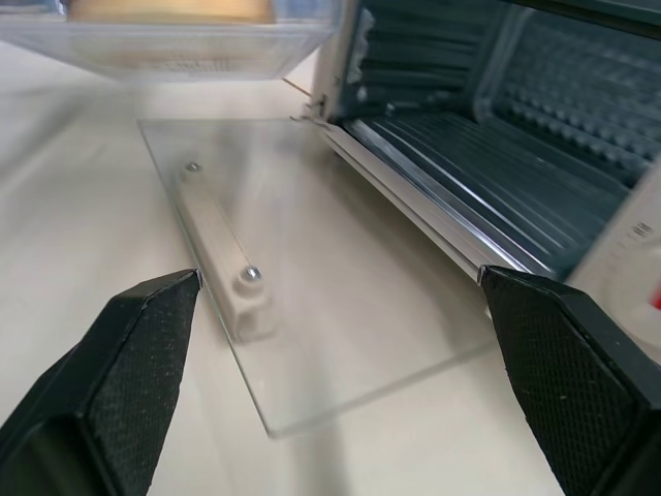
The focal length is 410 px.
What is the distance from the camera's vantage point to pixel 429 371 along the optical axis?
0.198 meters

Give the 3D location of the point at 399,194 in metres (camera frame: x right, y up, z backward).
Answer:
(0.048, 0.034, -0.267)

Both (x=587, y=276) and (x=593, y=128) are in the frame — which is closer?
(x=587, y=276)

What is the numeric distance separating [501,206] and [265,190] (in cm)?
16.8

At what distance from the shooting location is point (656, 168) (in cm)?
16.2

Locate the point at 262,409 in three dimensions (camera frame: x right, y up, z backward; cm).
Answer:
(-2.6, -6.8, -16.8)

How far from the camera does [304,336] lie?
0.660 feet

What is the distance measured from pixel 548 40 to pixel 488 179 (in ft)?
0.516

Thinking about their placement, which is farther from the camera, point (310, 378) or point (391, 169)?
point (391, 169)

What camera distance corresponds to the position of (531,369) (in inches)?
3.07

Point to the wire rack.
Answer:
(486,176)

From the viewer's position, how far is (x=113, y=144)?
1.084 ft

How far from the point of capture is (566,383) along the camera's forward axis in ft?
0.224

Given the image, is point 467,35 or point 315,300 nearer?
point 315,300

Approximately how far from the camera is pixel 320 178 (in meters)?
0.338

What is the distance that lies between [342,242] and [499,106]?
25.7 cm

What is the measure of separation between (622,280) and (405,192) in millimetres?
134

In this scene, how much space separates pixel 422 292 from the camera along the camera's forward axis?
0.791ft
